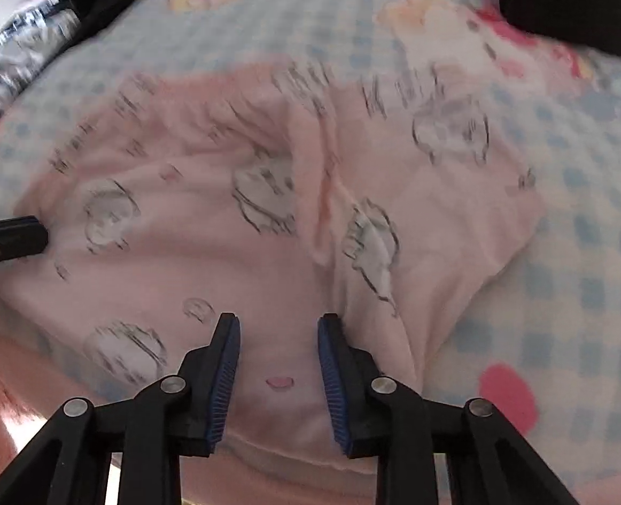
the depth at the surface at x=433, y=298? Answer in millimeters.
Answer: Close to 111 mm.
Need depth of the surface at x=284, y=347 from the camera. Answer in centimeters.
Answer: That's 12.1 cm.
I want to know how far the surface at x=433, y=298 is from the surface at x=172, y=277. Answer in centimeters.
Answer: I get 10.8 cm.
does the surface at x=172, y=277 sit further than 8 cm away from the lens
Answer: yep
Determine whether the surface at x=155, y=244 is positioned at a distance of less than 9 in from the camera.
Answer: yep
